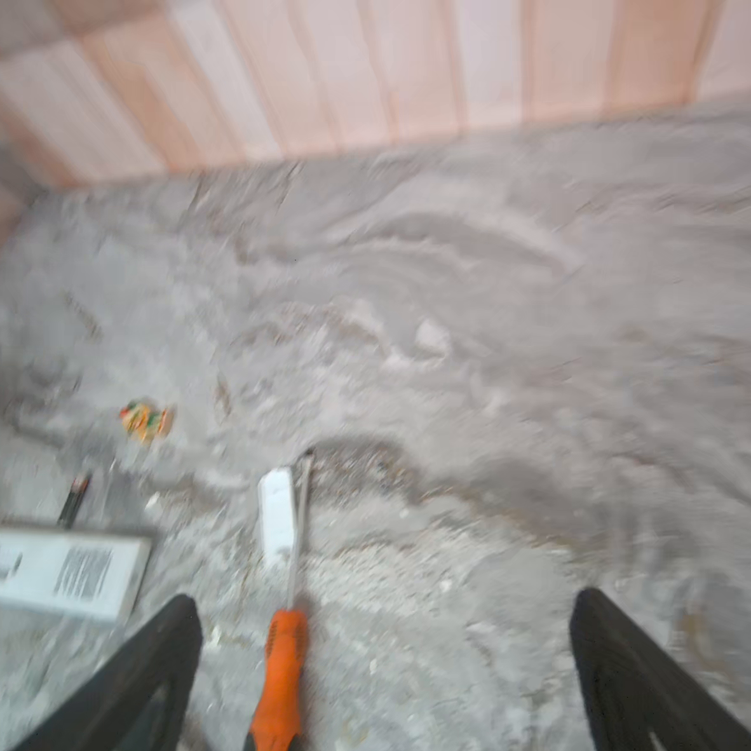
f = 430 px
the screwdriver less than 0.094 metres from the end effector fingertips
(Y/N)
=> N
